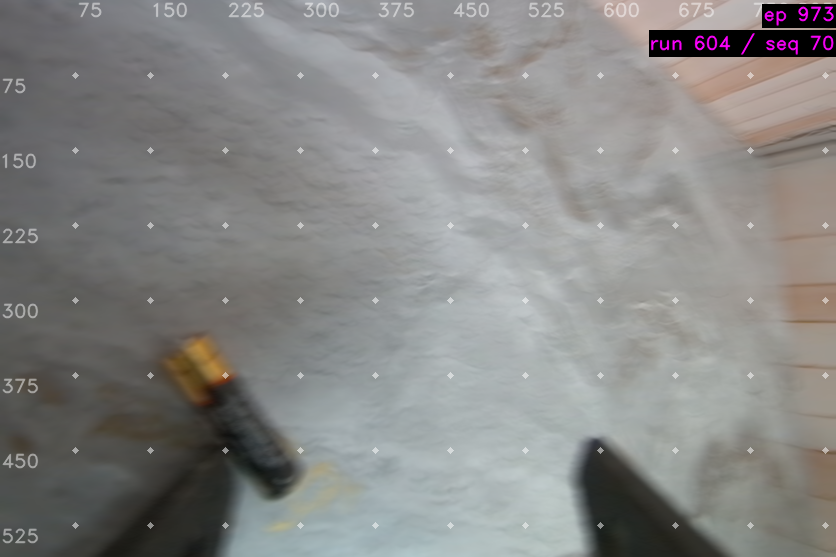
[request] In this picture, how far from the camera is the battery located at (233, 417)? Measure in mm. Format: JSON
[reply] {"result_mm": 95}
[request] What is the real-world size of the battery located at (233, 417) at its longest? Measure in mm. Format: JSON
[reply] {"result_mm": 44}
